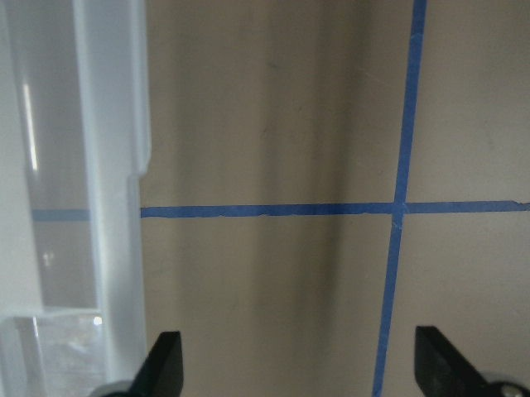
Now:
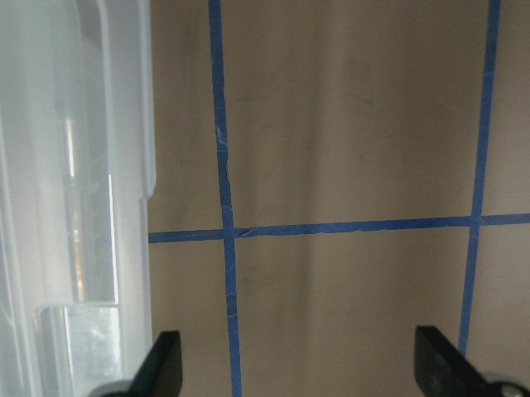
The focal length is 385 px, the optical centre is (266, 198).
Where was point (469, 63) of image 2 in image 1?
[393, 22]
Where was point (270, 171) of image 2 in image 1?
[158, 144]
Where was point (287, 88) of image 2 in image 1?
[174, 44]
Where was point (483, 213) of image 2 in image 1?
[407, 200]
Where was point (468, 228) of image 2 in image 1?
[390, 216]
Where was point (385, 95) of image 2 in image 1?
[292, 58]
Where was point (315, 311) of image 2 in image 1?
[217, 302]
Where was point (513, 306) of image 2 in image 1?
[439, 302]
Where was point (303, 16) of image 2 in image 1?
out of view
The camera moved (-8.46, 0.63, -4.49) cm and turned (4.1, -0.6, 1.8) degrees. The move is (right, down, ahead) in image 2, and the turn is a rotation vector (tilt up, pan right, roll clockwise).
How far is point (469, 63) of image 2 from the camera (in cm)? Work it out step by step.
Same point in image 1: (393, 22)
Lens distortion: small
Corrected for the turn = (393, 22) rotated by (-4.1, 0.6, -1.8) degrees = (389, 50)
Shift in x = 389 - 469 = -80 px
Pixels from centre = 389 - 266 = 123 px
Depth = (focal length * move right - pixels from centre * move ahead) / shift = (385 * (-8.46) - 123 * (-4.49)) / (-80) = (-3257.1 - (-552.27)) / (-80) = -2704.83 / (-80) = 33.8 cm
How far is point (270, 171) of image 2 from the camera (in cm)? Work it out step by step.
Same point in image 1: (158, 144)
Lens distortion: small
Corrected for the turn = (158, 144) rotated by (-4.1, 0.6, -1.8) degrees = (162, 175)
Shift in x = 162 - 270 = -108 px
Pixels from centre = 162 - 266 = -104 px
Depth = (focal length * move right - pixels from centre * move ahead) / shift = (385 * (-8.46) - (-104) * (-4.49)) / (-108) = (-3257.1 - 466.96) / (-108) = -3724.06 / (-108) = 34.5 cm
